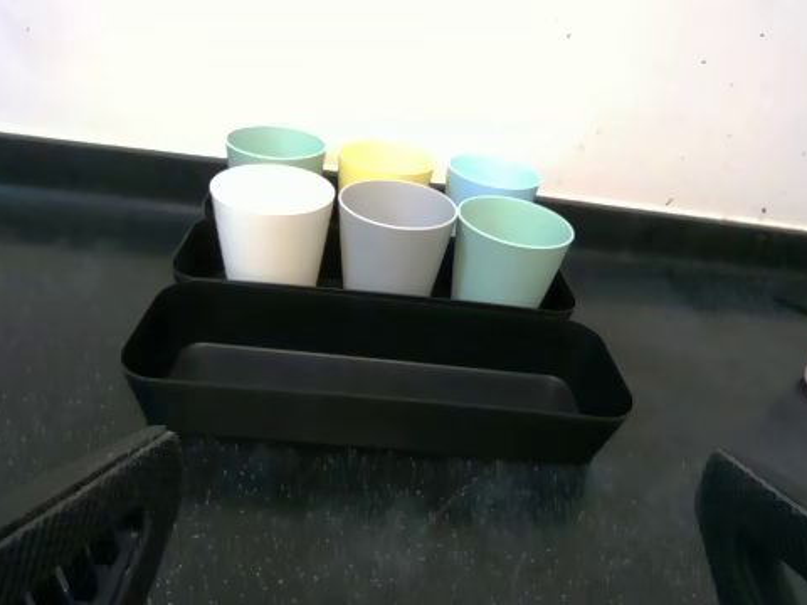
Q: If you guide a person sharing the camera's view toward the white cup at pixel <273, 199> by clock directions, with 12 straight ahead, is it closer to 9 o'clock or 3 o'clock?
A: 9 o'clock
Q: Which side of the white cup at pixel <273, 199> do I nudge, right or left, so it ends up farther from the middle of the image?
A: Right
